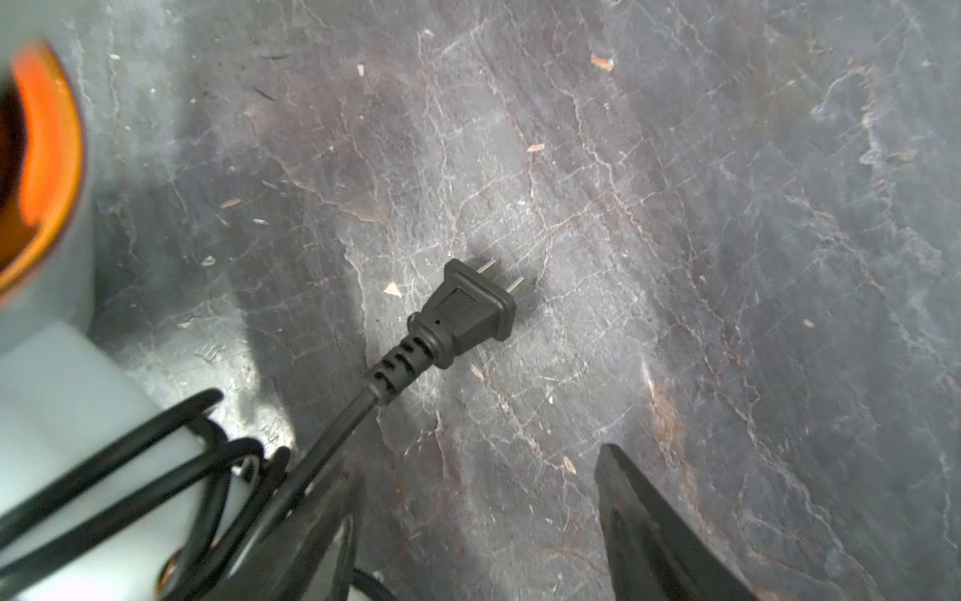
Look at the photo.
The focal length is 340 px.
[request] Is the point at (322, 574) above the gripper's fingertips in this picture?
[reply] No
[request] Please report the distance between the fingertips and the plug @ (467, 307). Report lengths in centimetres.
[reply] Roughly 4.9 cm
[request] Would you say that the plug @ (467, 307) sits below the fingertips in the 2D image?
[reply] No
